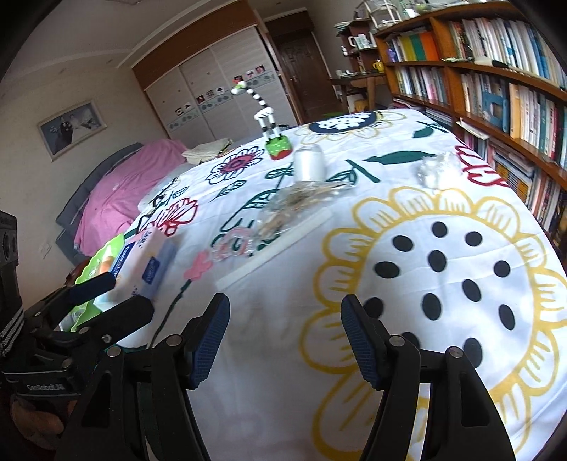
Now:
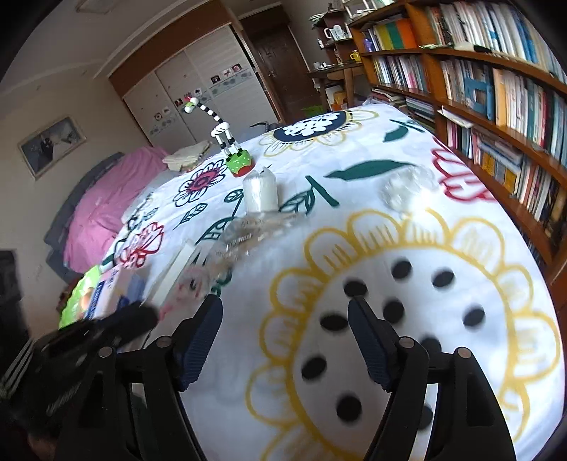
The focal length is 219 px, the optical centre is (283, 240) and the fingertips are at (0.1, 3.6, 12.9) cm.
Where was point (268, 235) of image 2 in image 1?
[318, 200]
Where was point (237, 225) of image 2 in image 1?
[288, 191]
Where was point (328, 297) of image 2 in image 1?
[379, 249]
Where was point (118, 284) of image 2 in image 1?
[150, 245]
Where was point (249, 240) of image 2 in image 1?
[302, 202]
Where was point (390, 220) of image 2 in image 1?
[425, 194]
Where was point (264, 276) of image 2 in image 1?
[315, 234]
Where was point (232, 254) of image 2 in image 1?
[284, 214]
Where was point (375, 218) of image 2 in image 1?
[412, 192]
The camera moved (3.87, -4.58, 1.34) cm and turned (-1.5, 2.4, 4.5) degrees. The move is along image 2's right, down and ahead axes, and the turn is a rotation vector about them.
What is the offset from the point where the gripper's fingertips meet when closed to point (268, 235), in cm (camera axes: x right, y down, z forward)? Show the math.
Match in image 1: (318, 200)
Lens distortion: small
With the camera's turn undone = (318, 200) rotated by (1.5, -2.4, -4.5) degrees = (305, 192)
Parallax in y = 192 - 235 = -43 px
Pixels from centre = 192 - 240 = -48 px
Depth = (focal length * move down - pixels from centre * move ahead) / parallax = (219 * (-4.58) - (-48) * 1.34) / (-43) = (-1003.02 - (-64.32)) / (-43) = -938.7 / (-43) = 21.8 cm
Right of the camera = (x - centre x) * depth / focal length = (268 - 283) * 21.8 / 219 = -1.5 cm
Down from the camera = (y - centre y) * depth / focal length = (235 - 240) * 21.8 / 219 = -0.5 cm
From the fingertips = (right, down, depth) - fingertips = (-1.5, -0.5, 21.8) - (0.1, 3.6, 12.9) = (-1.6, -4.1, 8.9) cm
Between the fingers? no
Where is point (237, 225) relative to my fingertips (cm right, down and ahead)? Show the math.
Match in image 1: (288, 191)
Lens distortion: small
With the camera's turn undone = (288, 191) rotated by (1.5, -2.4, -4.5) degrees = (275, 185)
Parallax in y = 185 - 225 = -40 px
Pixels from centre = 185 - 240 = -55 px
Depth = (focal length * move down - pixels from centre * move ahead) / parallax = (219 * (-4.58) - (-55) * 1.34) / (-40) = (-1003.02 - (-73.7)) / (-40) = -929.32 / (-40) = 23.2 cm
Right of the camera = (x - centre x) * depth / focal length = (237 - 283) * 23.2 / 219 = -4.9 cm
Down from the camera = (y - centre y) * depth / focal length = (225 - 240) * 23.2 / 219 = -1.6 cm
From the fingertips = (right, down, depth) - fingertips = (-4.9, -1.6, 23.2) - (0.1, 3.6, 12.9) = (-5.0, -5.2, 10.3) cm
Between the fingers? no
